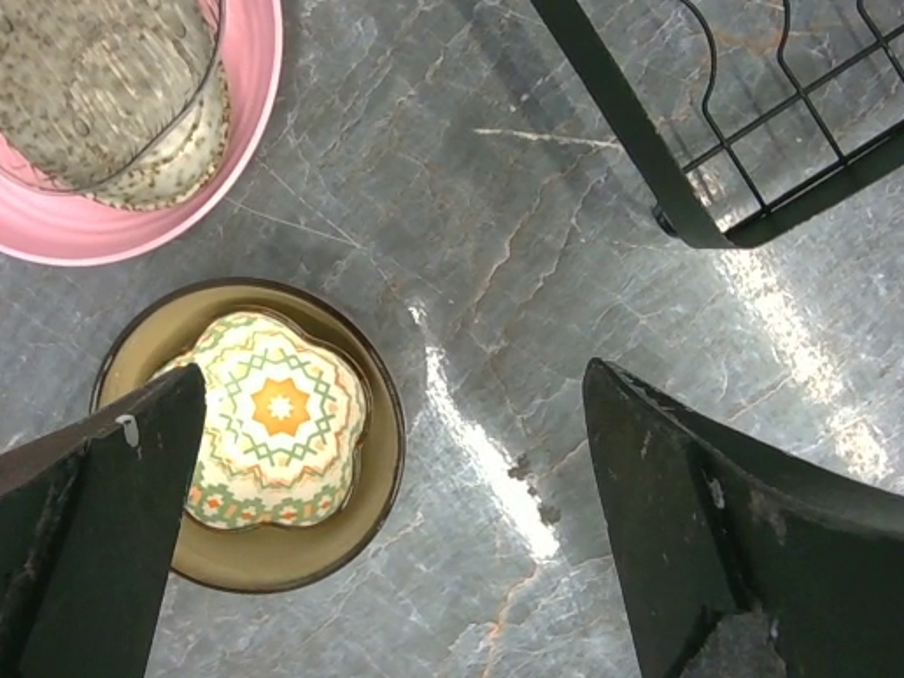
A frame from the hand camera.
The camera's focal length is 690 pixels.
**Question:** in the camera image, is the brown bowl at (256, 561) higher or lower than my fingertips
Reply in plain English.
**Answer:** In the camera image, the brown bowl at (256, 561) appears lower than the fingertips.

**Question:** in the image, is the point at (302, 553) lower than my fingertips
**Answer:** Yes.

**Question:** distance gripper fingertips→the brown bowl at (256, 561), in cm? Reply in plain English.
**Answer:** I'd put it at 17.5cm.

